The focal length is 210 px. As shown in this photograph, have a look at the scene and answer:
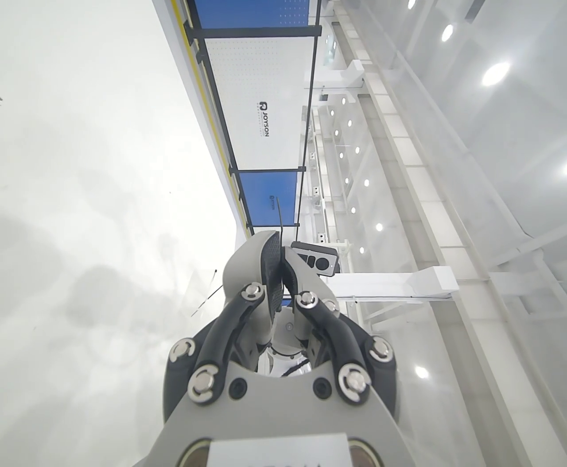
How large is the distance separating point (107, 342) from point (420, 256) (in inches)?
182.43

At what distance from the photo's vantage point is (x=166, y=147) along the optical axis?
0.32m

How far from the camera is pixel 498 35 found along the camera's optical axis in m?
2.48

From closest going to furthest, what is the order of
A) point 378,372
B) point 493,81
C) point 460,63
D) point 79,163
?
point 378,372 < point 79,163 < point 493,81 < point 460,63

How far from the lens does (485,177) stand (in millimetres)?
2879

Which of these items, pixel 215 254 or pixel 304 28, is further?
pixel 304 28

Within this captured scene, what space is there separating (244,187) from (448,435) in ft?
15.48

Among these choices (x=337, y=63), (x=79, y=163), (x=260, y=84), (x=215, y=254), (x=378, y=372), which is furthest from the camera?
(x=337, y=63)

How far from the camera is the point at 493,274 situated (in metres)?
2.79

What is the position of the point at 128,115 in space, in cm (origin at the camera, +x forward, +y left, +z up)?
(24.3, 18.8, 16.2)

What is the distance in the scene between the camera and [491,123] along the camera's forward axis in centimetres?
273.6

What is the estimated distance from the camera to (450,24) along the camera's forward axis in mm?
3140

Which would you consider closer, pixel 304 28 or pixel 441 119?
pixel 304 28

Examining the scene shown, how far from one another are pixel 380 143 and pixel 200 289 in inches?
223.85

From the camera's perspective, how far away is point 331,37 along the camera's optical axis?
5.21 m

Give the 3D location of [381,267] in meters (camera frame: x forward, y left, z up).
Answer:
(4.465, -2.269, -0.461)

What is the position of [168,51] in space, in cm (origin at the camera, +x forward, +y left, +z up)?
(33.0, 19.0, 33.0)

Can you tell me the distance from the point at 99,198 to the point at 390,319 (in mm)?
5052

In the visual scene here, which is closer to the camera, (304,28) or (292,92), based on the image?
(304,28)

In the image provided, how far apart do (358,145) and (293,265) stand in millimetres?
6290

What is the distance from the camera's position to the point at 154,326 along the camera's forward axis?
0.953 ft

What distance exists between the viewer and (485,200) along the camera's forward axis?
289.2cm

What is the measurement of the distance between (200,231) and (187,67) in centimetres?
195.8
